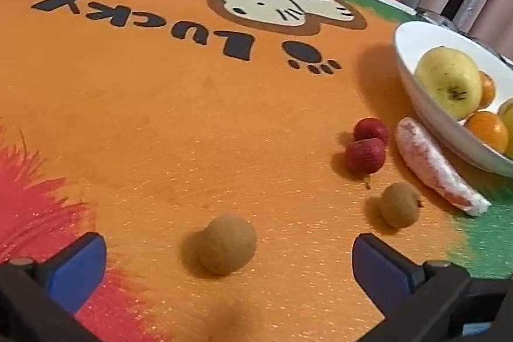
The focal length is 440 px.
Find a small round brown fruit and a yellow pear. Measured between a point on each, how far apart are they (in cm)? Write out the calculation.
Small round brown fruit: pixel (228, 240), depth ≈ 19.1 cm
Yellow pear: pixel (447, 73), depth ≈ 30.1 cm
Offset across the image ≈ 19.1 cm
Depth offset = 30.1 - 19.1 = 11.0 cm
Straight-line distance = sqrt(offset across the image^2 + depth offset^2) = sqrt(19.1^2 + 11.0^2) = 22.0 cm
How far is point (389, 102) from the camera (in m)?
0.355
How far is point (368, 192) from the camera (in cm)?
26.8
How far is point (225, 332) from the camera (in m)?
0.180
